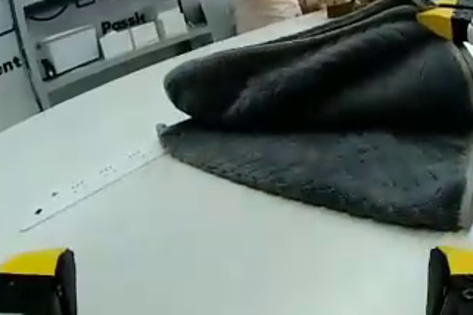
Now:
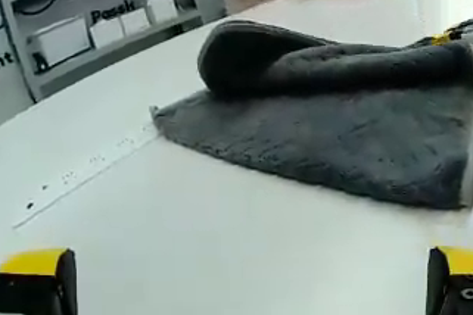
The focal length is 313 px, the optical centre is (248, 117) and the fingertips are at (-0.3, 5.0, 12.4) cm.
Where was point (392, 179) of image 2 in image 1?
[394, 202]
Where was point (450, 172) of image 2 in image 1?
[449, 196]
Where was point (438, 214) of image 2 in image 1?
[437, 235]
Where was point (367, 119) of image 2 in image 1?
[371, 145]
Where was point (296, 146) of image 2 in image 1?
[302, 169]
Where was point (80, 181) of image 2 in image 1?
[88, 192]
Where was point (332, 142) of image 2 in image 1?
[337, 166]
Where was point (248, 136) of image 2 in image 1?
[254, 157]
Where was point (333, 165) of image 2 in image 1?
[338, 188]
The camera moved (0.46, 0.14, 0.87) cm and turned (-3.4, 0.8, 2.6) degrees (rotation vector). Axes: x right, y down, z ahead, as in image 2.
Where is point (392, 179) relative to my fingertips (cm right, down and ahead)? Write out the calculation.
Same point in image 1: (394, 202)
Lens distortion: too large to triangulate
Estimated depth ~ 19.2 cm
Right of the camera ~ 9.7 cm
Down from the camera ~ 4.2 cm
From the fingertips = (right, down, depth) - fingertips = (9.7, 4.2, 19.2) - (-0.3, 5.0, 12.4) = (10.0, -0.8, 6.8) cm
Would the fingertips close on that exact spot? no
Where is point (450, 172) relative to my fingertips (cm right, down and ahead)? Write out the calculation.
Same point in image 1: (449, 196)
Lens distortion: too large to triangulate
Estimated depth ~ 17.4 cm
Right of the camera ~ 13.4 cm
Down from the camera ~ 3.7 cm
From the fingertips = (right, down, depth) - fingertips = (13.4, 3.7, 17.4) - (-0.3, 5.0, 12.4) = (13.7, -1.3, 5.0) cm
Would the fingertips close on that exact spot? no
